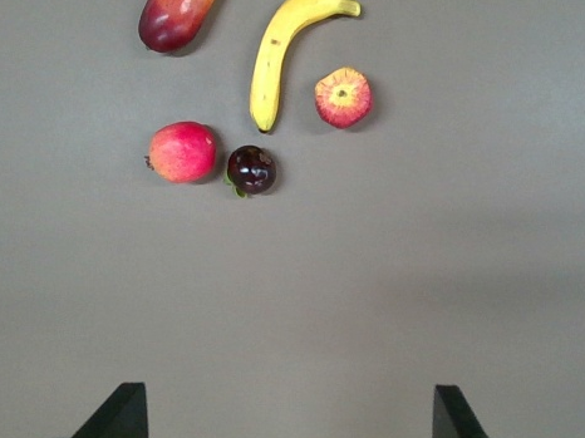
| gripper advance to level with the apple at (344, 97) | 409 mm |
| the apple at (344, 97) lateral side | right |
